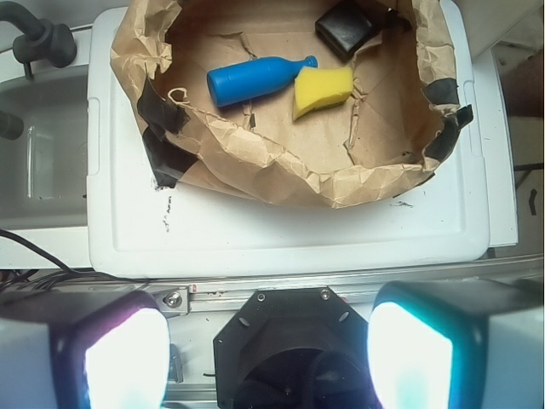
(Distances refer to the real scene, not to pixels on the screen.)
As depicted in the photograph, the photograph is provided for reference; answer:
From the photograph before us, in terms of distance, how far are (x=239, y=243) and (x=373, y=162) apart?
0.504ft

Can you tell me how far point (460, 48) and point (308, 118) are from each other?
7.15 inches

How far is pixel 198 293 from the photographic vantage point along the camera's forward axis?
0.27 meters

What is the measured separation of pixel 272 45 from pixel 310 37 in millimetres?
43

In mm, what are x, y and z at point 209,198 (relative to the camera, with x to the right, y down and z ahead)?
(-47, -10, 271)

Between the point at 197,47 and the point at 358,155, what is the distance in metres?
0.20

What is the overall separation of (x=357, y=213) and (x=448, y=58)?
145mm

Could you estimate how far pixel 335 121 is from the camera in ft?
0.93

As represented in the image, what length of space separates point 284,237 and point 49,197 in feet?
0.83

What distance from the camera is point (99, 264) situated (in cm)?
26.4

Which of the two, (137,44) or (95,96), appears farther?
(95,96)

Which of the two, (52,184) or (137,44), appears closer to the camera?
(137,44)

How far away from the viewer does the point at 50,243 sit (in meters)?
0.29

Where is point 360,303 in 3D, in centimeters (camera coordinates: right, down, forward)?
(10.0, 9.3, 27.2)

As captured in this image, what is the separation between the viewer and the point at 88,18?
0.937ft

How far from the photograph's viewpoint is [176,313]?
0.27 meters

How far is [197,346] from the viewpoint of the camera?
271 mm

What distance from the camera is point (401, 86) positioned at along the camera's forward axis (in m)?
0.28

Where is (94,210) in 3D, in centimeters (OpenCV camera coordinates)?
(-16.0, 0.2, 26.7)

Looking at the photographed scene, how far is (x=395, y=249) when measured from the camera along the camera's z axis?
268mm

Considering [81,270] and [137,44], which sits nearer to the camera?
[137,44]
